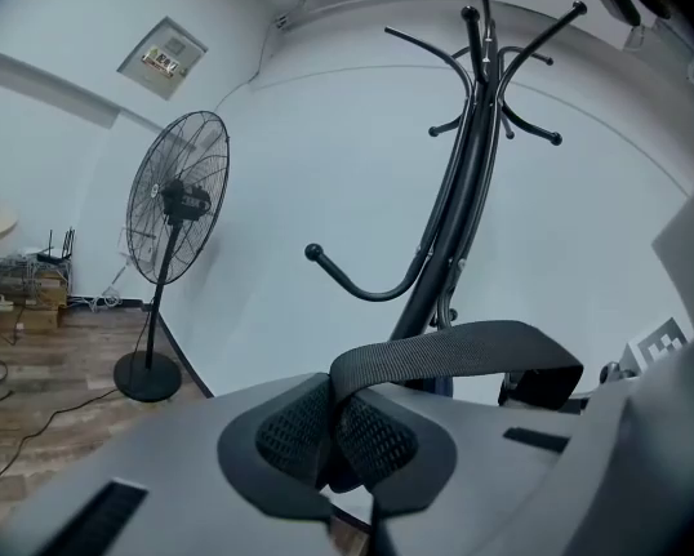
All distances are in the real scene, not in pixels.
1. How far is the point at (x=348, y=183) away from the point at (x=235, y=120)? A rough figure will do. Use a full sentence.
Measured in 3D, the distance from the point at (x=348, y=183) to the point at (x=235, y=120) is 59 inches.
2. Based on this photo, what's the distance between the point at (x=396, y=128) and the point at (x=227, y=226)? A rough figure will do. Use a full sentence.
As the crow flies, the point at (x=396, y=128) to the point at (x=227, y=226) is 42 inches.
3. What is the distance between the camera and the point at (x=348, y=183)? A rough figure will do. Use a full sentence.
The point at (x=348, y=183) lies at roughly 31 inches from the camera.
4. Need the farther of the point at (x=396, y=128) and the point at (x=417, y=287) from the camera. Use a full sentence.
Between the point at (x=396, y=128) and the point at (x=417, y=287), the more distant from the lens is the point at (x=396, y=128).
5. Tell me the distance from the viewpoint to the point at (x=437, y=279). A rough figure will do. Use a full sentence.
In this image, the depth of the point at (x=437, y=279) is roughly 8 inches.
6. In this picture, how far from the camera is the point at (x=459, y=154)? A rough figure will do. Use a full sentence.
From the lens, the point at (x=459, y=154) is about 8 inches away.
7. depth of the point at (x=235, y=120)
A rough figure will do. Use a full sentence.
From where the picture was taken, the point at (x=235, y=120) is about 51 inches away.
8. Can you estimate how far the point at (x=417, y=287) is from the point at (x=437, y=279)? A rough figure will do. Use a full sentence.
Measured point to point, the point at (x=437, y=279) and the point at (x=417, y=287) are 1 inch apart.
